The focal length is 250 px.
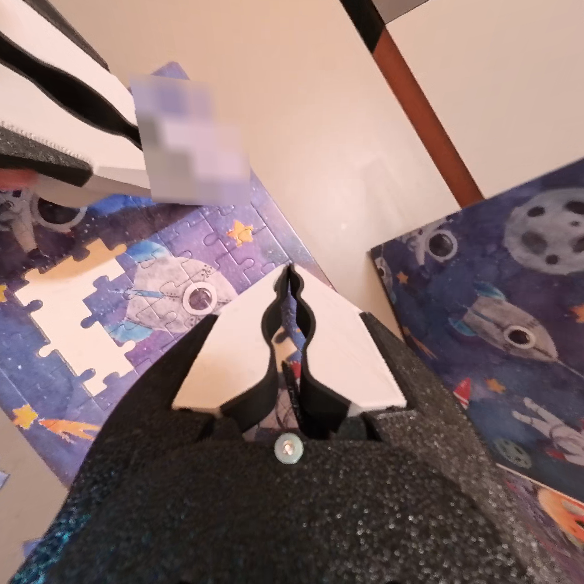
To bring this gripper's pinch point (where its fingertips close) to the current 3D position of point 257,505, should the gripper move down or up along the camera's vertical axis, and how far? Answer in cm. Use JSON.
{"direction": "down", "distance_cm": 5.3}

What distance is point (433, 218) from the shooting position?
0.592 feet

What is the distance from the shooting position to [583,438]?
106 mm

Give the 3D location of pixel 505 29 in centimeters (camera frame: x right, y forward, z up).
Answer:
(16.2, 18.6, 19.9)

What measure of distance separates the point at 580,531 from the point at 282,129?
280 mm

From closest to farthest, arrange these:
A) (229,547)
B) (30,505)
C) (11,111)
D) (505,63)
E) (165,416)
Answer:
1. (229,547)
2. (165,416)
3. (11,111)
4. (30,505)
5. (505,63)

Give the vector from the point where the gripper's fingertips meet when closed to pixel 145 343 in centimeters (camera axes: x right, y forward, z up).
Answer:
(-9.5, 0.8, -4.9)

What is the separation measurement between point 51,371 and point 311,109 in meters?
0.24

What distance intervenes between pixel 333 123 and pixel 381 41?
0.248ft

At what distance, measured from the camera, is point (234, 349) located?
0.08 m

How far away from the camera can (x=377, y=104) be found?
0.18 meters

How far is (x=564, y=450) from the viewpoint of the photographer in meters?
0.11

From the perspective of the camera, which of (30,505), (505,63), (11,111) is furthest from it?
(505,63)

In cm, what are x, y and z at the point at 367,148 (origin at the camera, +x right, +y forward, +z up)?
(5.4, 17.6, 10.3)

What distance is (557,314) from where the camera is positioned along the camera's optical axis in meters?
0.10

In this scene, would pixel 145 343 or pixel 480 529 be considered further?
pixel 145 343

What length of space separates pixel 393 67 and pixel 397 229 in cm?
12.0

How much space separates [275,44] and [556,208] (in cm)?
19.5

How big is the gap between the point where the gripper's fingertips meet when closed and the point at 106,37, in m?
0.19

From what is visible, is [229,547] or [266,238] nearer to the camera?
[229,547]

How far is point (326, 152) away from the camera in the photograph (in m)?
0.17

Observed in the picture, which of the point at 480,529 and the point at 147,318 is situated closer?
the point at 480,529

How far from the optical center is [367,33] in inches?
7.13

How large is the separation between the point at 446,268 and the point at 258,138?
5.72 inches

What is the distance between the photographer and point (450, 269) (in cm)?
12.8

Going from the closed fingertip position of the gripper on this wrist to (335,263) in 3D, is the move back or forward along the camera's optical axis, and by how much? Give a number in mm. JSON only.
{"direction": "forward", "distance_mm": 21}

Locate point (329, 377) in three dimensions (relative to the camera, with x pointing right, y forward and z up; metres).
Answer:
(0.011, 0.071, -0.025)
